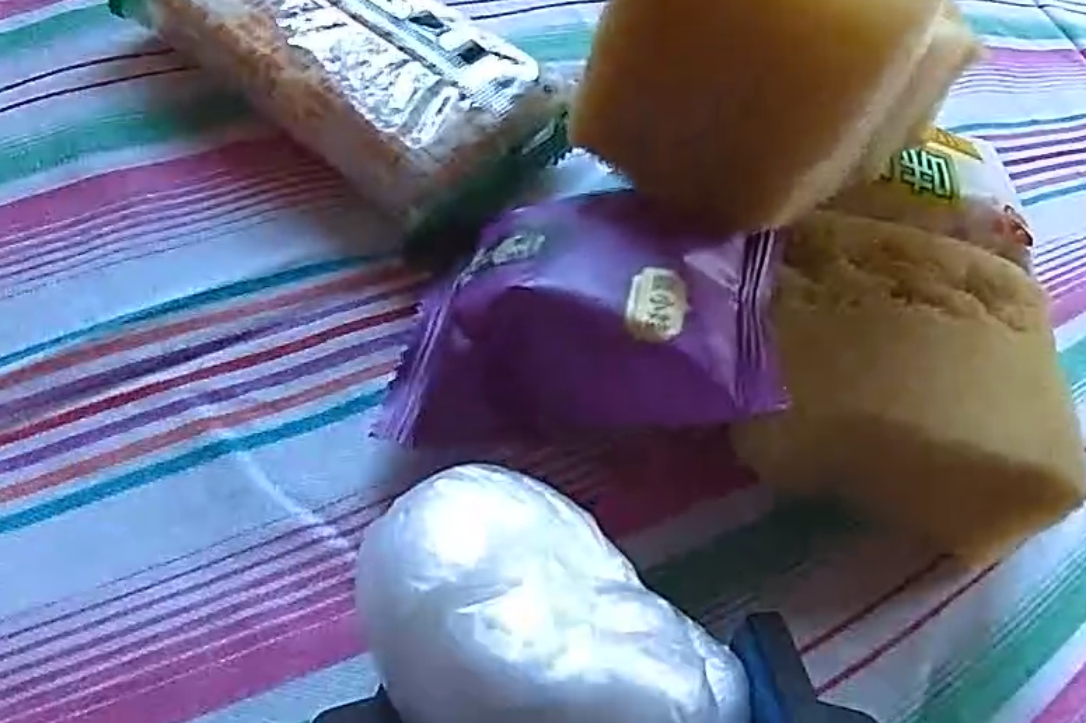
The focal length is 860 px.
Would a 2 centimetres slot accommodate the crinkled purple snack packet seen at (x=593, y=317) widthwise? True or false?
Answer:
false
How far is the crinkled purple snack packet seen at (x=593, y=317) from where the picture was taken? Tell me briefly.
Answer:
The crinkled purple snack packet seen at (x=593, y=317) lies at roughly 124 millimetres from the camera.
